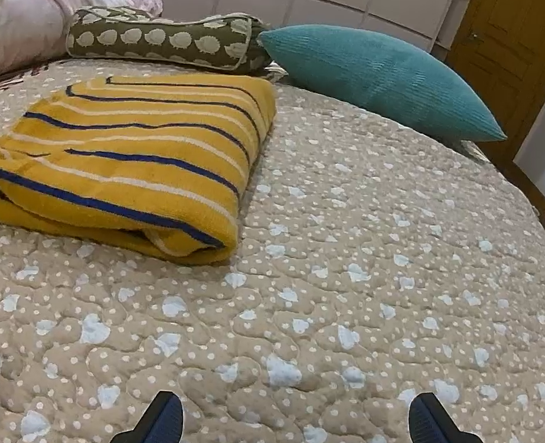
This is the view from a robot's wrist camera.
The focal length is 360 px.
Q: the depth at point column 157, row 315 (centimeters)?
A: Estimated at 17.7 cm.
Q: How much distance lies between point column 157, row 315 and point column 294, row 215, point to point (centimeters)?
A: Approximately 13.9 cm.
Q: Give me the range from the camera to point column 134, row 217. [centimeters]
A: It's roughly 18.9 cm from the lens.
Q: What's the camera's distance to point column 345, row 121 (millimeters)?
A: Roughly 517 mm.
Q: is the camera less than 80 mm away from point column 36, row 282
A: No
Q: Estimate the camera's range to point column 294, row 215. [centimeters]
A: The depth is 28.1 cm.
